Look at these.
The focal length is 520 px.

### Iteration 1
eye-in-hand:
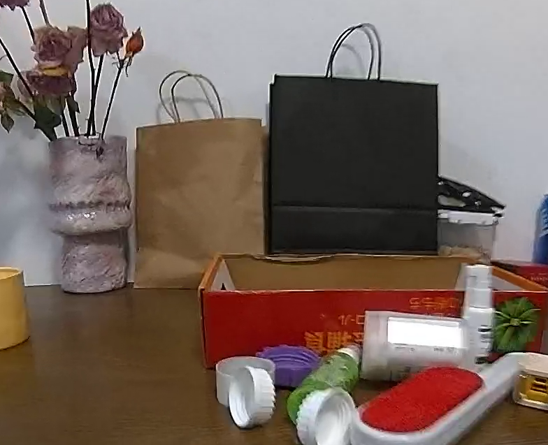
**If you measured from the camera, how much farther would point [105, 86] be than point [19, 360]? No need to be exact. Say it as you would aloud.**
Three hundred ninety-one millimetres

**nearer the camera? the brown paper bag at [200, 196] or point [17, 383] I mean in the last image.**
Point [17, 383]

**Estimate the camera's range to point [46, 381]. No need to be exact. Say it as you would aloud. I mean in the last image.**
Four hundred nine millimetres


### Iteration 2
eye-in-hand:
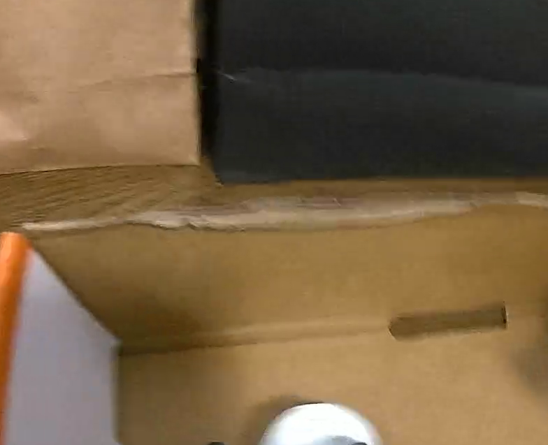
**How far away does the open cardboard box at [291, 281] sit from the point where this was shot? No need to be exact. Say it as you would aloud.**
One hundred seventy-six millimetres

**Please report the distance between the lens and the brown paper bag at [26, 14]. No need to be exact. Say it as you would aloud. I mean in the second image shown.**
Two hundred twenty-six millimetres

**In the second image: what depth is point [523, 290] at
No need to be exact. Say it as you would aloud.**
Two hundred three millimetres

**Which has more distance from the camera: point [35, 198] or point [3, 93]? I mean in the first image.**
Point [35, 198]

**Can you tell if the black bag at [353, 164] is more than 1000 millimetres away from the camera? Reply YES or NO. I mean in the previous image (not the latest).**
NO

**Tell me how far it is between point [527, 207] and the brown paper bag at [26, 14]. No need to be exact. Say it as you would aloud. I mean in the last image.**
Two hundred forty millimetres

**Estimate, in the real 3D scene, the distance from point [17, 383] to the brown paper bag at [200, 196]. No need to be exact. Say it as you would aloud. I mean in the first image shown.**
Four hundred fifty millimetres

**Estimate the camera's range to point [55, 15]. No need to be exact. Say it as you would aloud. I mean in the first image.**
Eight hundred thirty-four millimetres

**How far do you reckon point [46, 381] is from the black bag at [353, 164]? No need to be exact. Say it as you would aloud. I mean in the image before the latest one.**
Five hundred twenty-two millimetres

